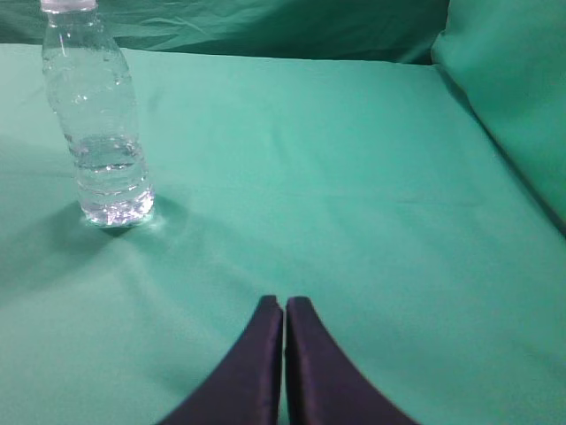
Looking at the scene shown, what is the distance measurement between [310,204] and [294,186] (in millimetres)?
29

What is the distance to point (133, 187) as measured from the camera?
0.328m

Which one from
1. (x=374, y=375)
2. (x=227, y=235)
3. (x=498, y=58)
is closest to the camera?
(x=374, y=375)

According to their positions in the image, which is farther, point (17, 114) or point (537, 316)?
point (17, 114)

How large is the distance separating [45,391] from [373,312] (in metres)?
0.194

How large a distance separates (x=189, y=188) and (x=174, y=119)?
0.138 meters

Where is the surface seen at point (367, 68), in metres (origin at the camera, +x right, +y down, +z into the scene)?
(0.119, -0.185, 0.630)

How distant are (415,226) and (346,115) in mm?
200

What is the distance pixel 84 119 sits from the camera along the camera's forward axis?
283 millimetres

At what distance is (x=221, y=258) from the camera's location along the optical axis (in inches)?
12.48

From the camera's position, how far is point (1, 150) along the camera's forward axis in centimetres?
42.5

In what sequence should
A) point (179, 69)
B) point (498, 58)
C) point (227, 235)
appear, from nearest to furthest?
point (227, 235)
point (498, 58)
point (179, 69)

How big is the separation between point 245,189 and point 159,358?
0.172 meters

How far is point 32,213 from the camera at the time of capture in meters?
0.352

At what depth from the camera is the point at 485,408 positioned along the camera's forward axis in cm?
23.3

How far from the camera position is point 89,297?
286 mm

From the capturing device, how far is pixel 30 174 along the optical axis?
395mm

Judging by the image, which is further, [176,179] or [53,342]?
[176,179]

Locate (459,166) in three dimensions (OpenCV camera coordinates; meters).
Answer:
(0.170, -0.029, 0.426)

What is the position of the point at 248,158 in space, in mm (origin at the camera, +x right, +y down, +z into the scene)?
(-37, -38, 429)

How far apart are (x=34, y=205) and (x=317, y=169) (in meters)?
0.245

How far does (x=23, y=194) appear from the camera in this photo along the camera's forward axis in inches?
14.63
